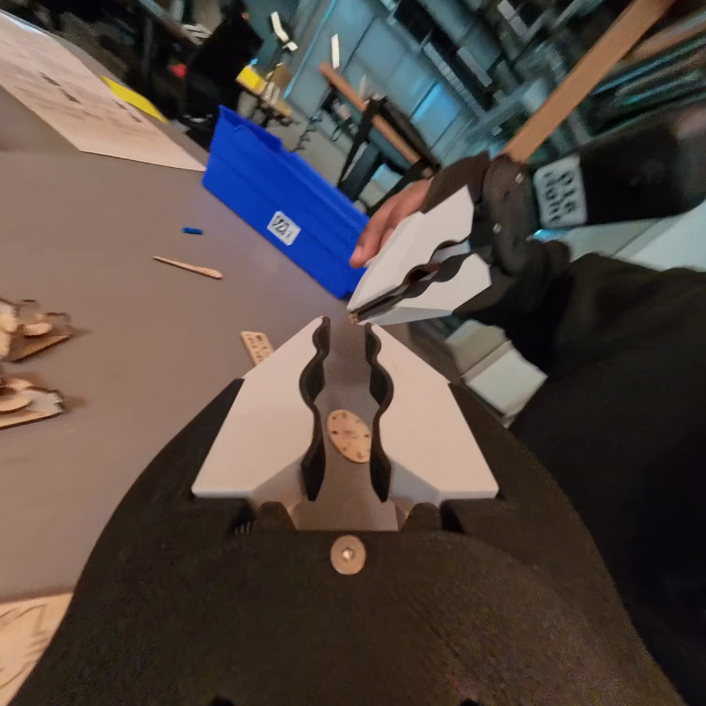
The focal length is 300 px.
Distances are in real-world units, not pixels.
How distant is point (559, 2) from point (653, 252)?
7.840 feet

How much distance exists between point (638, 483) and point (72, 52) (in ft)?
2.885

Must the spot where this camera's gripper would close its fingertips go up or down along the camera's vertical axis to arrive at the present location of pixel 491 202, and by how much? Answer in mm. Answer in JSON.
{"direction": "up", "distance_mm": 77}

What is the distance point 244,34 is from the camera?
169.5cm

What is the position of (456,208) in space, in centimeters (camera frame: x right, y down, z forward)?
(5.9, -8.3, 16.9)

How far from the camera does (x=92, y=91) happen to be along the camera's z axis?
40.9 centimetres

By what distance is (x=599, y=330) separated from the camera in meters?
0.293

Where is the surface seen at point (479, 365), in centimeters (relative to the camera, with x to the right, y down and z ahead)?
(137.2, 13.8, 321.8)

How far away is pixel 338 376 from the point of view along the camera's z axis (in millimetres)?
323

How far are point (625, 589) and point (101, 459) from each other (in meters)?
0.306

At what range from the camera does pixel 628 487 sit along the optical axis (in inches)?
8.28

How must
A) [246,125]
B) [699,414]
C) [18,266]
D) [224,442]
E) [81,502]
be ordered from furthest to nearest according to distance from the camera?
[246,125] > [699,414] > [18,266] > [81,502] > [224,442]

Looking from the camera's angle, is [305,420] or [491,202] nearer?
[305,420]

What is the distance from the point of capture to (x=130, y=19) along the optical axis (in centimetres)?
167.9

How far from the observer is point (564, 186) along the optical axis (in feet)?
0.596

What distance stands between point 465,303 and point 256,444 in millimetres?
153

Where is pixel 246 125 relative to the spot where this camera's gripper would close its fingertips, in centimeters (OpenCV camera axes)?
(-15.9, -32.7, 29.2)

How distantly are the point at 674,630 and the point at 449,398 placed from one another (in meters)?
0.216

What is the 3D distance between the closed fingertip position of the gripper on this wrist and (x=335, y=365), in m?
0.185

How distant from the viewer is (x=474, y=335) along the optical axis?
376.7 centimetres

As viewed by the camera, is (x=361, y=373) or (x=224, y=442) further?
(x=361, y=373)

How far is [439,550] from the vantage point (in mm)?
51

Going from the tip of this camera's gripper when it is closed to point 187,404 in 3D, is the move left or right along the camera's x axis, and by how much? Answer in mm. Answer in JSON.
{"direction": "left", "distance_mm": 104}

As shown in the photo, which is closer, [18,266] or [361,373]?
[18,266]

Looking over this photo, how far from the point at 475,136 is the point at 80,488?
6.325m

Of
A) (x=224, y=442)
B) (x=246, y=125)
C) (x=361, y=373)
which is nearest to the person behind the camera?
(x=224, y=442)

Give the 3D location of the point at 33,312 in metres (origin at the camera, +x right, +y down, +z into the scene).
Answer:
(-0.155, -0.020, 0.144)
